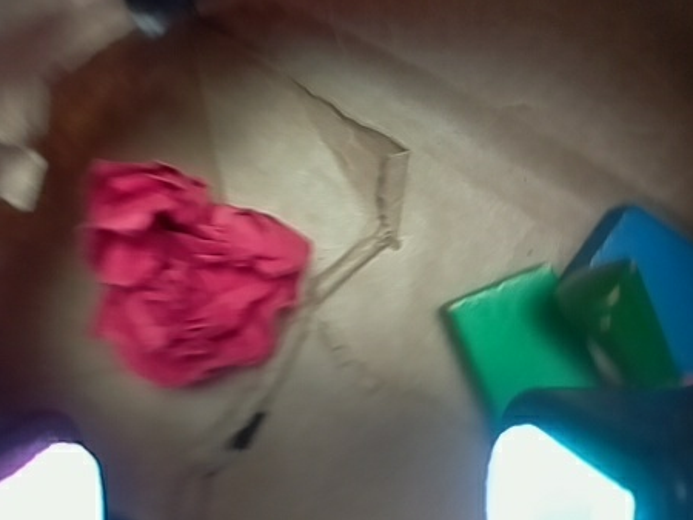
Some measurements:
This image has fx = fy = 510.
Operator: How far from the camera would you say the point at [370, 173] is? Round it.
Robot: 0.15m or so.
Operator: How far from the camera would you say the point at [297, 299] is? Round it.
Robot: 0.15m or so.
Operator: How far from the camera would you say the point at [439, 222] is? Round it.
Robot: 0.15m or so.
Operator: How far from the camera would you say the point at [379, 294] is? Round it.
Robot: 0.15m or so.
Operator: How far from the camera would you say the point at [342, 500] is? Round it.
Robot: 0.15m or so.
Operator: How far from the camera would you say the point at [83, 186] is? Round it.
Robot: 0.15m or so.
